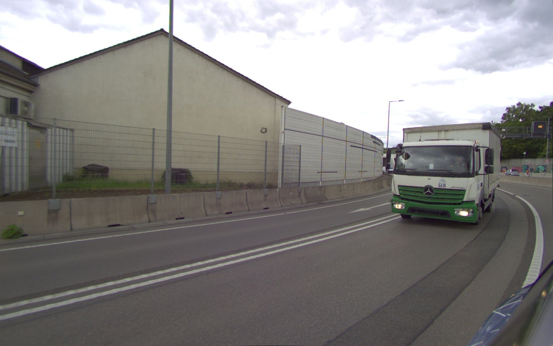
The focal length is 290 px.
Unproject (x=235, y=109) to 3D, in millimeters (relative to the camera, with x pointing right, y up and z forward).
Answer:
(-2236, 3459, 17198)

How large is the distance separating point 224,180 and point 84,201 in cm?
946

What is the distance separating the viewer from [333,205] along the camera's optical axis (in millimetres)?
13703

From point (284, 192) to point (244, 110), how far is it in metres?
6.25

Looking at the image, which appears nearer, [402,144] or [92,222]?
[92,222]

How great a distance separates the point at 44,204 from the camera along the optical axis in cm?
736

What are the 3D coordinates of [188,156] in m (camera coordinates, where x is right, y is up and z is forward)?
(-4.95, 0.77, 16.79)

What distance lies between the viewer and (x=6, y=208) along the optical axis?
272 inches

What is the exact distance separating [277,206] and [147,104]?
9.62m

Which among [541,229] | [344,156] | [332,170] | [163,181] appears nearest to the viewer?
[541,229]

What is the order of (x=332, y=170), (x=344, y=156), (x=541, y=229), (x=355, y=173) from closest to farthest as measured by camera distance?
(x=541, y=229), (x=332, y=170), (x=344, y=156), (x=355, y=173)

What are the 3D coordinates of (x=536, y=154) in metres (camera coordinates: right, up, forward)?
(63.09, 3.53, 68.43)

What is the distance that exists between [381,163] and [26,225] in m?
31.8

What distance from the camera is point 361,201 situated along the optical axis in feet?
50.7

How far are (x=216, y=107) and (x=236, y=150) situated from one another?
273 cm

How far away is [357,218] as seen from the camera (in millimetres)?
9568

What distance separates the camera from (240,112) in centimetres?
1725

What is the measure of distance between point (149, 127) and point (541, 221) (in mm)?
17548

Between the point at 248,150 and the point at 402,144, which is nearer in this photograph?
the point at 402,144

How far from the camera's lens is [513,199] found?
49.7 feet

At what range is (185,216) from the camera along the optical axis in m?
9.75

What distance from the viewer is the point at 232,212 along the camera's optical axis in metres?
11.1
